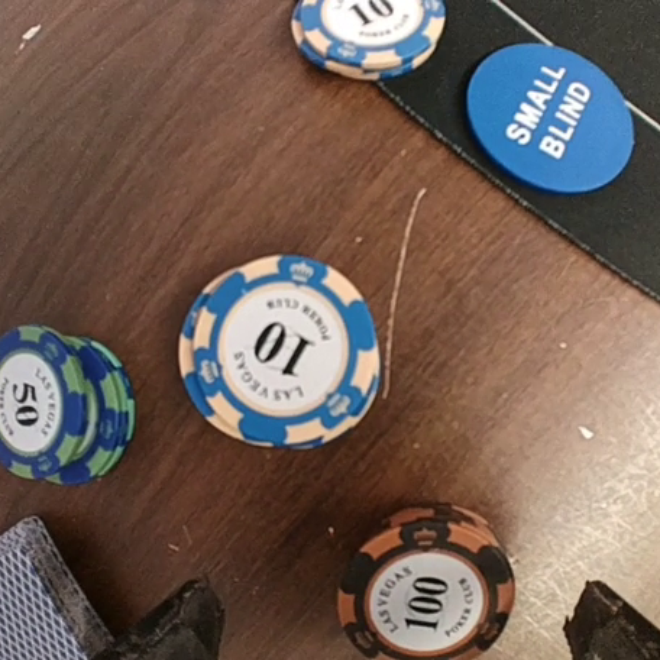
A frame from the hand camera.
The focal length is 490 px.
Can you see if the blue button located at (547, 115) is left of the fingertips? No.
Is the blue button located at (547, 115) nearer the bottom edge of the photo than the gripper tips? No.
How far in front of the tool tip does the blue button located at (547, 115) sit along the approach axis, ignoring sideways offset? About 71 millimeters.
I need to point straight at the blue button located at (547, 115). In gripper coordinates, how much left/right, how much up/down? Right by 41 millimeters; up by 100 millimeters.
